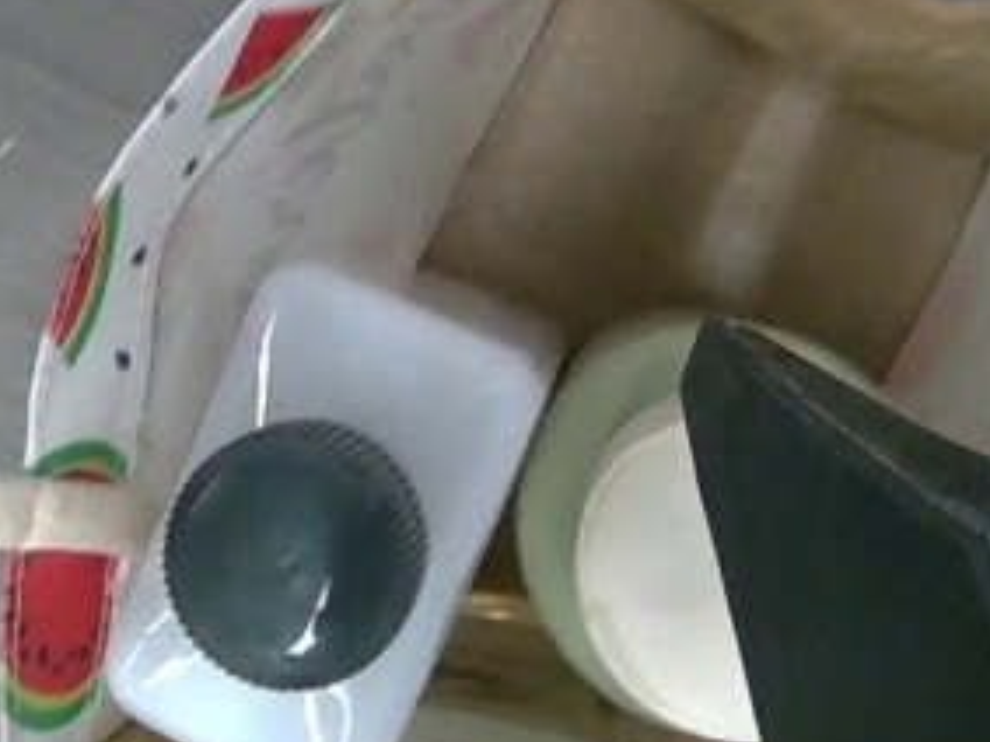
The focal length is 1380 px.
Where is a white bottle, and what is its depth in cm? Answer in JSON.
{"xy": [302, 575], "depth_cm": 18.2}
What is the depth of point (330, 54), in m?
0.250
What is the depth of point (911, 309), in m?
0.336
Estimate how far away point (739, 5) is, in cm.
27.7
